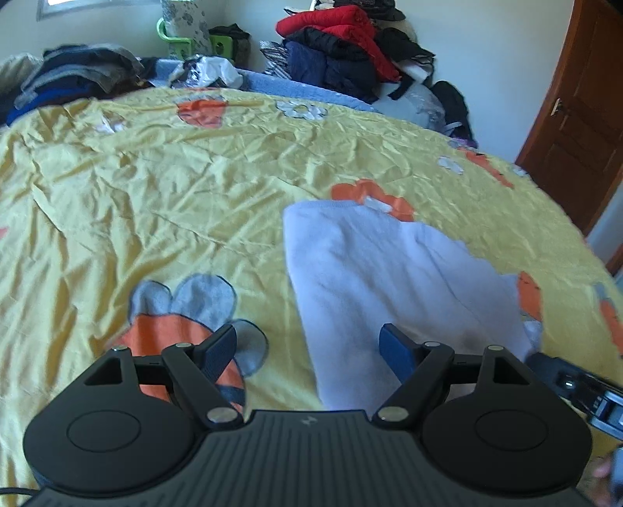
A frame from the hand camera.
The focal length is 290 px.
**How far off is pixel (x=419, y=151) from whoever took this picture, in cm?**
47.3 cm.

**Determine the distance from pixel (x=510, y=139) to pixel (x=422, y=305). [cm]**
208.4 cm.

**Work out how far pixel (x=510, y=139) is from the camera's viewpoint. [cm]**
153.5 cm.

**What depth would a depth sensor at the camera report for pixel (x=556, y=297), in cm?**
26.5 cm.

